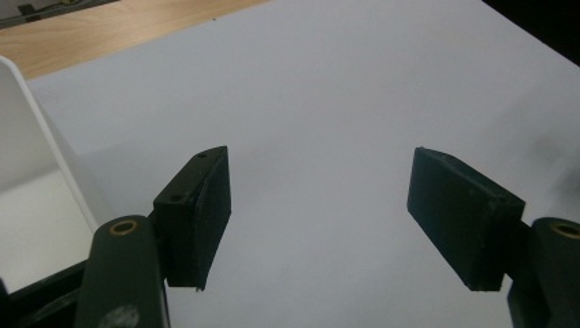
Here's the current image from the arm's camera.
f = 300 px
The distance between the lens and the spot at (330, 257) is 9.1 inches.
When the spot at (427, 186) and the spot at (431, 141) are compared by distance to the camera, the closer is the spot at (427, 186).
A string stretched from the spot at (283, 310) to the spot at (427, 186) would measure 6.1 inches.
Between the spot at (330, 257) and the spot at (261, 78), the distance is 7.5 inches.
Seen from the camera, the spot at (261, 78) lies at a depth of 12.2 inches.
